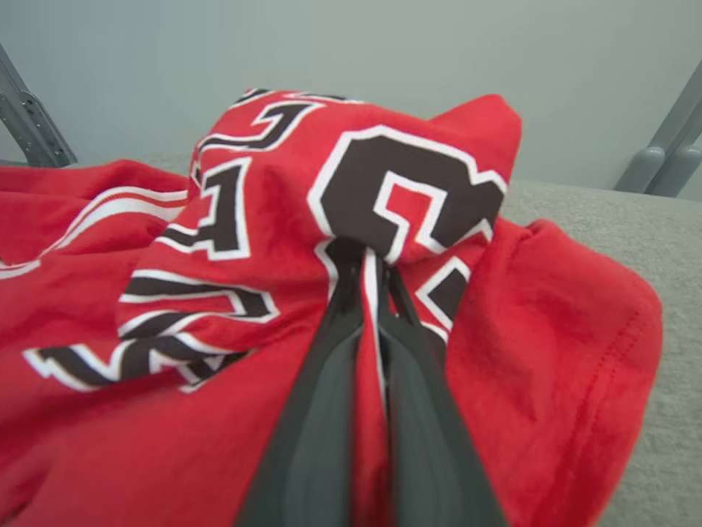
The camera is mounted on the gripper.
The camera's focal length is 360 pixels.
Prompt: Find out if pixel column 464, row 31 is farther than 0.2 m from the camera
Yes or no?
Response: yes

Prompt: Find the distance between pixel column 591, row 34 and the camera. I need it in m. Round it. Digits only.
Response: 0.35

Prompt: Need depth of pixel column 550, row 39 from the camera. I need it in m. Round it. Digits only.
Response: 0.36

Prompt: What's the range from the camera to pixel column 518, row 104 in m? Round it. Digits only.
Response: 0.42

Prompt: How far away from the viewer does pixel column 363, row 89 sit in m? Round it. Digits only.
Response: 0.41

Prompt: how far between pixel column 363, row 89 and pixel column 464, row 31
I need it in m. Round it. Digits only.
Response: 0.12

